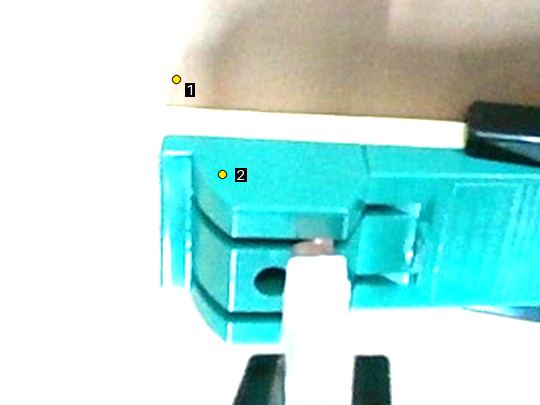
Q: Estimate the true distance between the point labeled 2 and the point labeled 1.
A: About 3.5 cm
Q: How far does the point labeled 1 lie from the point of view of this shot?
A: About 20.9 cm
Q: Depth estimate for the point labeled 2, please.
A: About 18.9 cm
